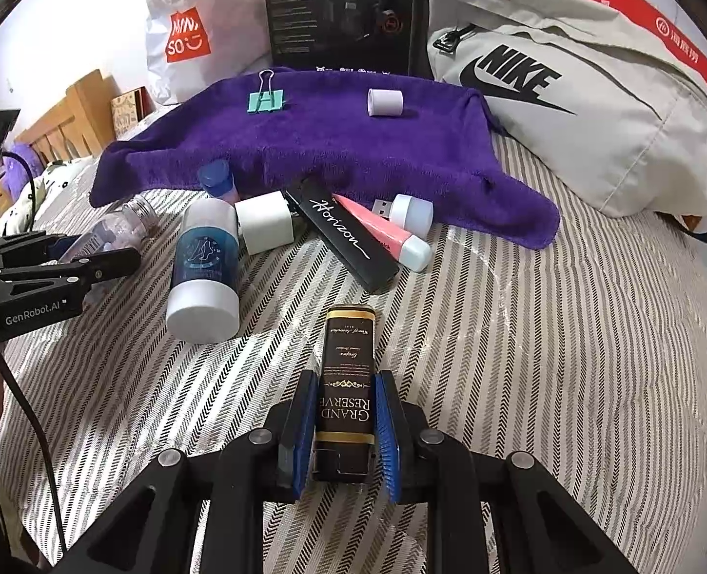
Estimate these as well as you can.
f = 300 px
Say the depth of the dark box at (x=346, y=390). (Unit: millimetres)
113 millimetres, roughly.
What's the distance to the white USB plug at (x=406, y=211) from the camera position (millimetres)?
Depth: 161 millimetres.
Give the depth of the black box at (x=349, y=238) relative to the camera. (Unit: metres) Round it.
The depth is 0.15 metres.
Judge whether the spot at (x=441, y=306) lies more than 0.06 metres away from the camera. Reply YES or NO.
YES
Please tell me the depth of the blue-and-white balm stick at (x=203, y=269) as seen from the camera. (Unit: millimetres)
122 millimetres, roughly.
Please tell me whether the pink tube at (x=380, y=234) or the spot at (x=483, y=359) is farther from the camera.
Farther: the pink tube at (x=380, y=234)
